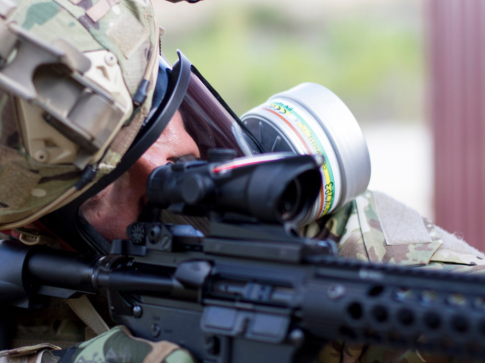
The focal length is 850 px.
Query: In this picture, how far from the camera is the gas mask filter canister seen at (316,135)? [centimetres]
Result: 73.1 centimetres
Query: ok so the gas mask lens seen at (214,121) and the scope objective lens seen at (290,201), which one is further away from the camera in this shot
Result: the gas mask lens
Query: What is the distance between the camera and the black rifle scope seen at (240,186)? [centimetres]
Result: 59.1 centimetres
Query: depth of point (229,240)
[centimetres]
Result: 60.0 centimetres
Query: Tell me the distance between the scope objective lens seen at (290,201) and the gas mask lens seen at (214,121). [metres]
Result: 0.151 metres
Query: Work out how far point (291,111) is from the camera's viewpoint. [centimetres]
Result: 75.0 centimetres
